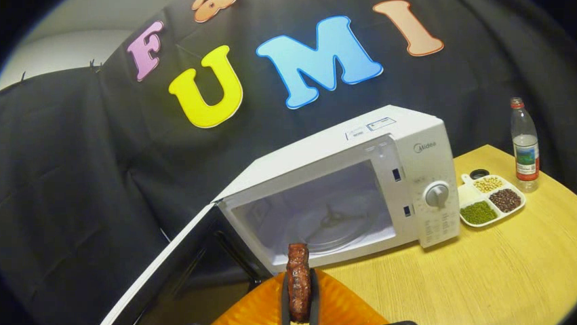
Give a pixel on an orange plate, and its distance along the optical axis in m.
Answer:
(260, 309), 0.082 m

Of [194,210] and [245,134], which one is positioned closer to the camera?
[245,134]

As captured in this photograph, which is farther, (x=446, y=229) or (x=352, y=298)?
(x=446, y=229)

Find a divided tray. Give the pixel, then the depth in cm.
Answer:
[489, 200], 30.5 cm

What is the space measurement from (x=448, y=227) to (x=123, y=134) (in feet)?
4.08

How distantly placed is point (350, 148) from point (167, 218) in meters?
1.00

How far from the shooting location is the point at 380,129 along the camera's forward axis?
0.30 m

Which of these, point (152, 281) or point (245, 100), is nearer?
point (152, 281)

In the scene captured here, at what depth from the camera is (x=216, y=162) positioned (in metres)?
0.84

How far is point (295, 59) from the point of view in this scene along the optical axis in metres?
0.68

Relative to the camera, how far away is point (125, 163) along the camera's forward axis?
880mm

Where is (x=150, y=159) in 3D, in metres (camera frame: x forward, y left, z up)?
(0.875, 0.630, 0.035)

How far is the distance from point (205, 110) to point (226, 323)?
2.759ft

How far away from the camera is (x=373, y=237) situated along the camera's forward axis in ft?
1.17

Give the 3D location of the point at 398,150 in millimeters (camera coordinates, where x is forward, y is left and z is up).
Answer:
(249, -133, 19)

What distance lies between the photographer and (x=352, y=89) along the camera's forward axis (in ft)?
2.20

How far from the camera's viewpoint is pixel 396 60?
59.7 cm

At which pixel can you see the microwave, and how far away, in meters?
(348, 190), 0.571 meters

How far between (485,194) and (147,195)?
1.26 meters

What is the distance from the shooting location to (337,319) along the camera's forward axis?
0.07 metres
